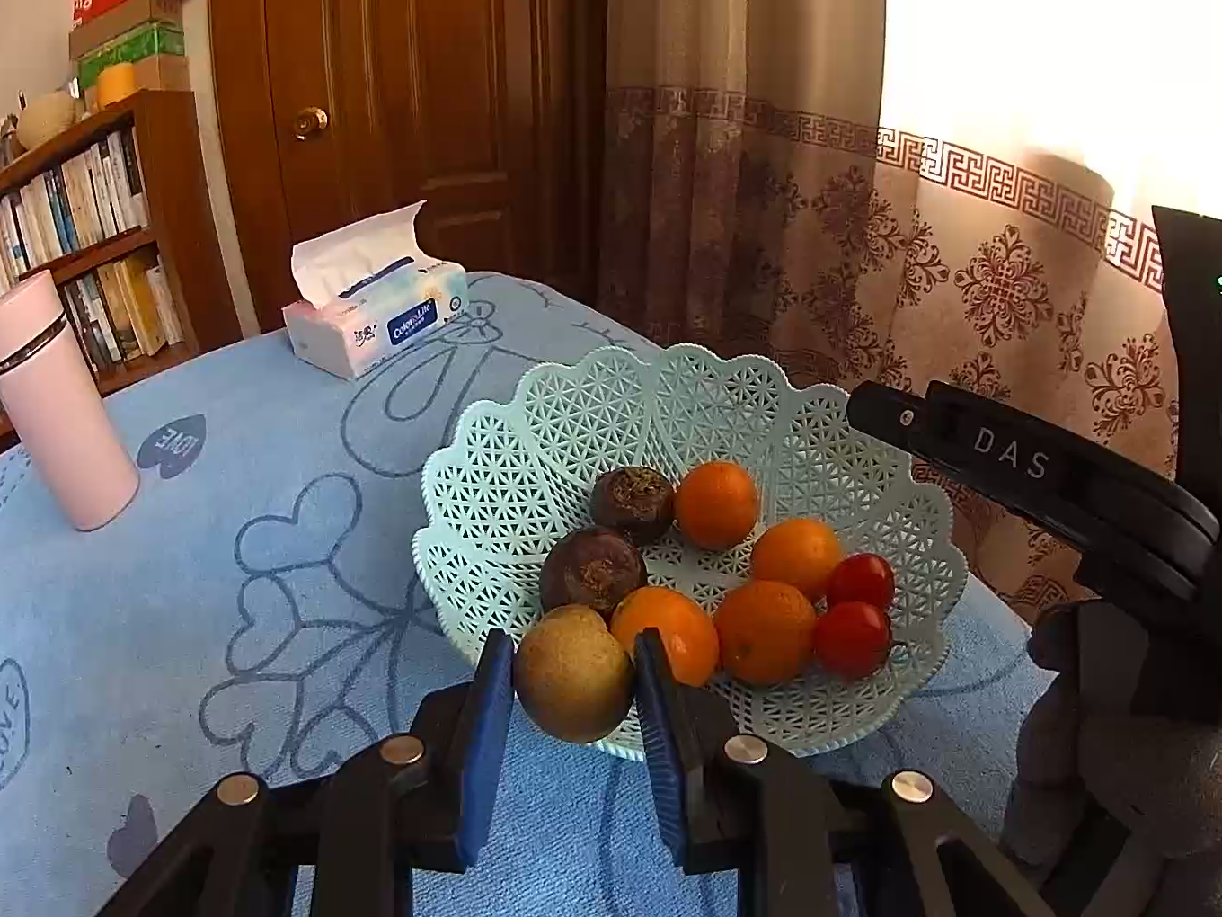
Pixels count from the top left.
Q: Real dimensions only: which is smaller, the brown-yellow round fruit seen at column 573, row 673 or the tissue box seen at column 376, row 315?
A: brown-yellow round fruit
Q: What depth direction, closer to the camera or farther from it, takes the brown-yellow round fruit seen at column 573, row 673 to the blue cloth seen at column 218, row 592?
A: farther
Q: How does the blue cloth seen at column 218, row 592 compare with the tissue box seen at column 376, row 315 in distance from the camera? Answer closer or farther.
A: closer
Q: Answer up or down. In the frame, which way is the tissue box seen at column 376, row 315 from the brown-yellow round fruit seen at column 573, row 673?
A: up
Q: The brown-yellow round fruit seen at column 573, row 673 stays where it is. Does the tissue box seen at column 376, row 315 need to be moved left or right to reach it?
A: right
Q: Thinking about the brown-yellow round fruit seen at column 573, row 673, would the mint lattice fruit basket seen at column 579, row 422 need to go farther away from the camera or closer to the camera to end up in the same spot?
A: closer
Q: To get the mint lattice fruit basket seen at column 579, row 422 over to the tissue box seen at column 376, row 315, would it have to go right or left in the image?
A: left
Q: In this wrist-camera shot, is the blue cloth seen at column 218, row 592 to the right or the left of the mint lattice fruit basket seen at column 579, row 422?
A: left
